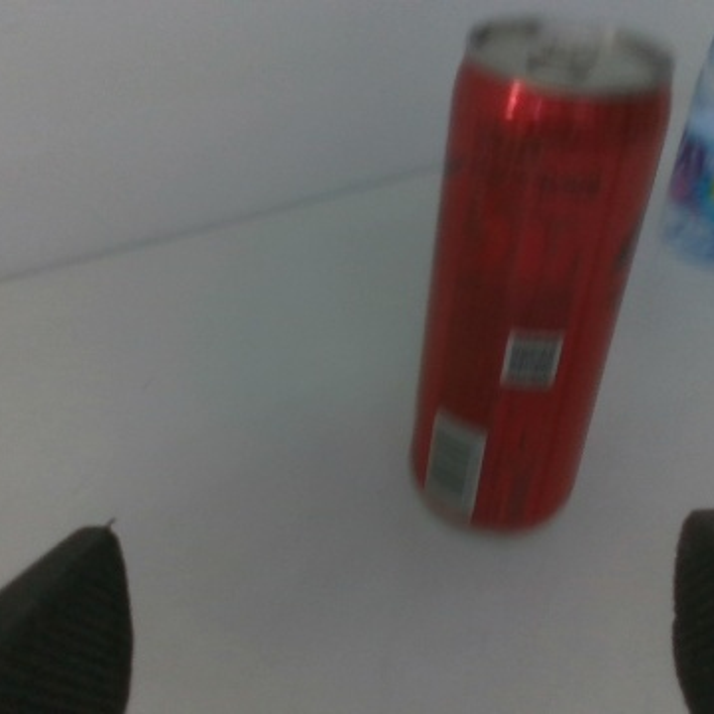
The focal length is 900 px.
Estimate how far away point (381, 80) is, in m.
0.486
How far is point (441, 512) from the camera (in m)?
0.304
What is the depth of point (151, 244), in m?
0.434
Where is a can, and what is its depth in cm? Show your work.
Location: (538, 278)
Endpoints: (432, 263), (621, 288)
Size in the image = sqrt((621 - 432)^2 + (288 - 263)^2) = 191 px
True size ≈ 5.4 cm
Distance = focal length * true size / size in the image = 900 * 5.4 / 191 = 25.4 cm
